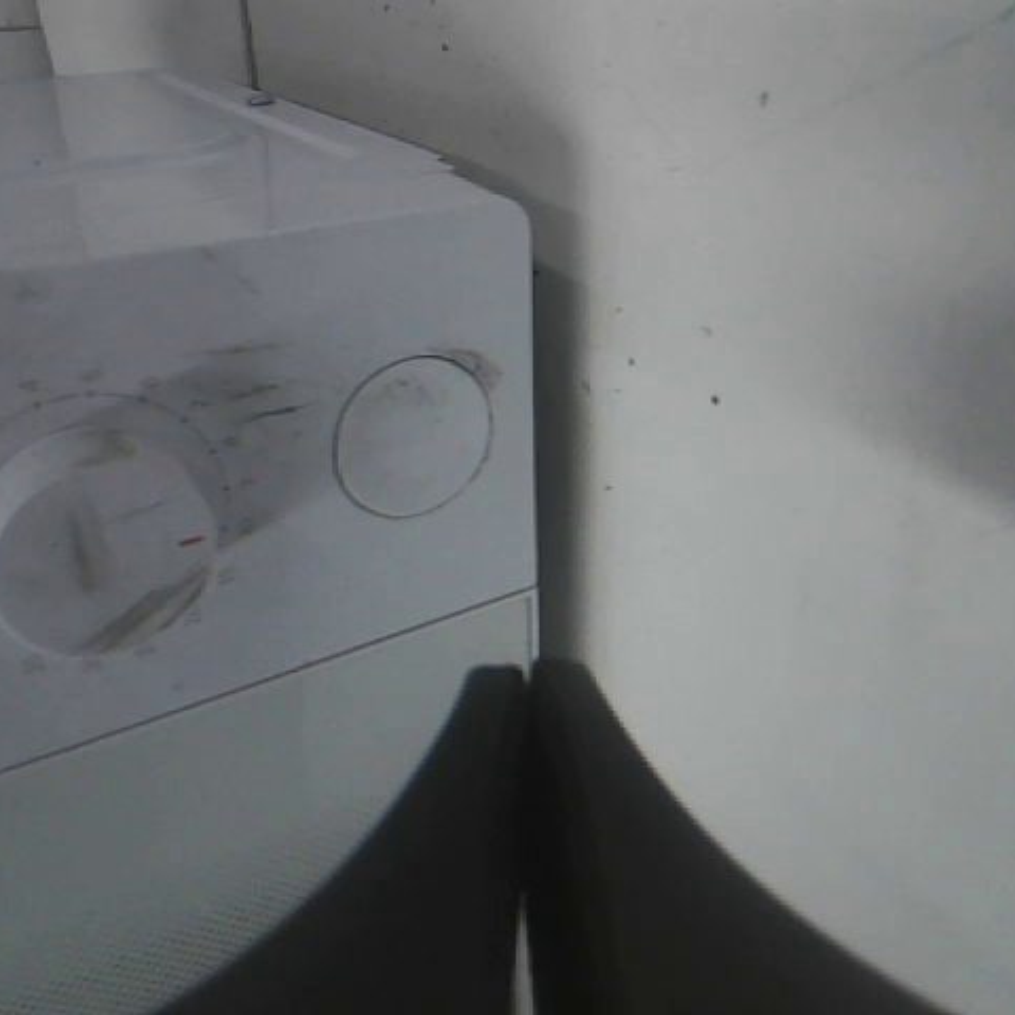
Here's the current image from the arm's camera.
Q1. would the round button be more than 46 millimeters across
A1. no

